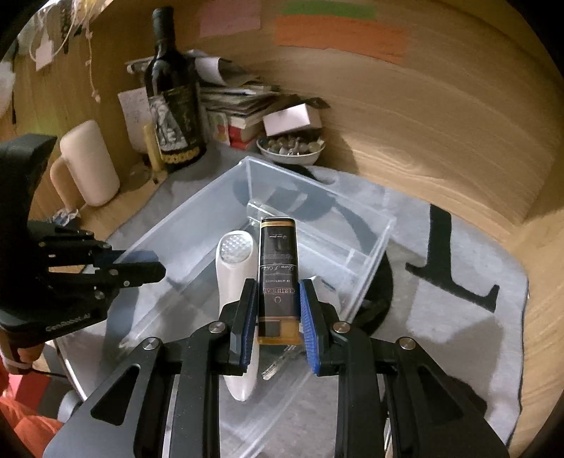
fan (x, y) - no fan in this image
